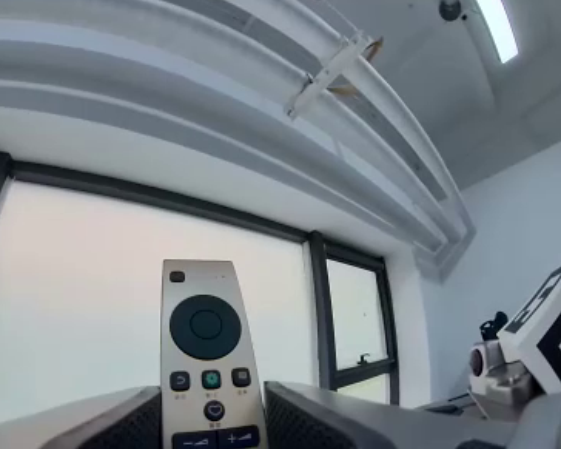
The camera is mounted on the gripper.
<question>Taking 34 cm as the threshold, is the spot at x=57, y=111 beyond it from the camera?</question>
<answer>Yes.</answer>
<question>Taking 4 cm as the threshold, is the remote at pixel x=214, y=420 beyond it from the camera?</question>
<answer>Yes.</answer>
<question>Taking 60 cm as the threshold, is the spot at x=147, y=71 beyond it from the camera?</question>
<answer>Yes.</answer>
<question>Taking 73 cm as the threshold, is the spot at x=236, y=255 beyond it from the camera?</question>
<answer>Yes.</answer>
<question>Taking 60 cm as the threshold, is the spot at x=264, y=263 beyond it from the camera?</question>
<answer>Yes.</answer>
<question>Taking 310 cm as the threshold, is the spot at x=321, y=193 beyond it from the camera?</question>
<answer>No.</answer>
